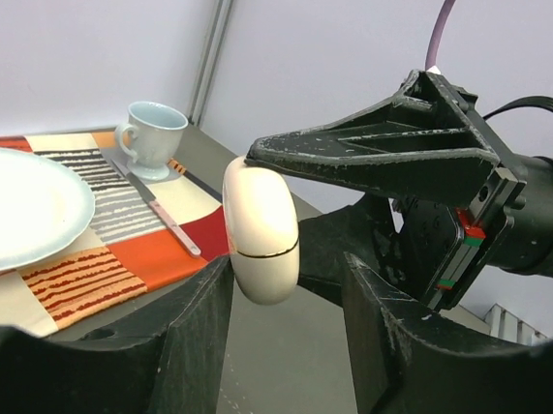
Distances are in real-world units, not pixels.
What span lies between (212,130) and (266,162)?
77.7cm

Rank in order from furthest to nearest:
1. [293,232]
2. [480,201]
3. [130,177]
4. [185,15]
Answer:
[185,15] > [130,177] > [480,201] > [293,232]

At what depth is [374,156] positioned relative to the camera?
0.13 m

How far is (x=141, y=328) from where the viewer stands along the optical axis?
0.08 metres

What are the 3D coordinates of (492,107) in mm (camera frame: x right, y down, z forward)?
(327, -150, 566)

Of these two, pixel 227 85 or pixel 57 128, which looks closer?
pixel 57 128

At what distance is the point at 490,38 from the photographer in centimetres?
54.4

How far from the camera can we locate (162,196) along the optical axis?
21.88 inches

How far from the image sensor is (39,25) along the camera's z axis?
0.53 m

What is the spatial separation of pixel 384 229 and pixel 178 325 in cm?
14.0

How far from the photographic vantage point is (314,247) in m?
0.17

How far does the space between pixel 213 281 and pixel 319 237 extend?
0.08 m

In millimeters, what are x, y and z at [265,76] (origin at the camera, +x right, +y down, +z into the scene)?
(-21, -261, 765)

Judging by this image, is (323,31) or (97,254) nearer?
(97,254)

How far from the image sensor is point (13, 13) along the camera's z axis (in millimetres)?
501

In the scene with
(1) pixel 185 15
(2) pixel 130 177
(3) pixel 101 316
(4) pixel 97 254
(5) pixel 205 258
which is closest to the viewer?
(3) pixel 101 316

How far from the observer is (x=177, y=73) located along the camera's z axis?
2.565 feet

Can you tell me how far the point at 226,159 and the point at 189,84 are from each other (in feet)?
0.70

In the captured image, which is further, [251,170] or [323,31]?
[323,31]

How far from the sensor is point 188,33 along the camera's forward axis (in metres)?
0.75

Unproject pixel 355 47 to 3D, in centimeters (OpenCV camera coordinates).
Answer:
(13.7, -27.5, 65.3)

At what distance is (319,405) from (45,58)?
59.8 centimetres

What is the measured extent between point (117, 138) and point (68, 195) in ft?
0.38
